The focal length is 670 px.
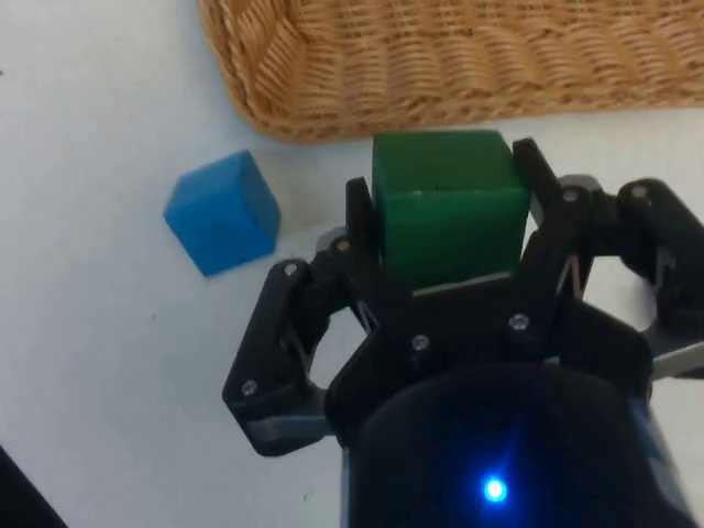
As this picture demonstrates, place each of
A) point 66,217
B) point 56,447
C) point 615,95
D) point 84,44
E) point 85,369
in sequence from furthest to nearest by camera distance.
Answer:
1. point 56,447
2. point 85,369
3. point 66,217
4. point 84,44
5. point 615,95

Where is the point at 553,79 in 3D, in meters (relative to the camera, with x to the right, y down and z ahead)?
(0.103, -0.101, 0.346)

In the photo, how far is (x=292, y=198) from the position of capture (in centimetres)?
43.4

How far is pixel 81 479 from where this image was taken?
58.3cm

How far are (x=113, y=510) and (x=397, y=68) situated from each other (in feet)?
1.550

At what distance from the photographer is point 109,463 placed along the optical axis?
22.54 inches

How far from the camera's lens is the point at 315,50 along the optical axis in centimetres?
36.9

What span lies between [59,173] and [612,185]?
0.350m

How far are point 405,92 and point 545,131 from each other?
0.110m

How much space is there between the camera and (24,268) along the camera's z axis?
18.17 inches

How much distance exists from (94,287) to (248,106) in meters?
0.205

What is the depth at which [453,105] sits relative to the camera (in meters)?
0.342

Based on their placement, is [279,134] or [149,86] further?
[149,86]

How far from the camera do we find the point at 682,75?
1.134 ft

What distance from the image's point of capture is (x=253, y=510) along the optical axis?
611 mm

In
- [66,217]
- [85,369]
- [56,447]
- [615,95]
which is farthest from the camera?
[56,447]

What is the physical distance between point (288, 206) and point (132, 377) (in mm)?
197

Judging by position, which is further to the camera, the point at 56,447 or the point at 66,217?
the point at 56,447

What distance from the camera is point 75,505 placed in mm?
602

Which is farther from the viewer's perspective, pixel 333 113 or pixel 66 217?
pixel 66 217

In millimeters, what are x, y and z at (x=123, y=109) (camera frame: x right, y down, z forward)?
(-137, -99, 400)

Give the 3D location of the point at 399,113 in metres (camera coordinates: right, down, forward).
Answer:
(0.023, -0.083, 0.345)

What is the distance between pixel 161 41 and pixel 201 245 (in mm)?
117
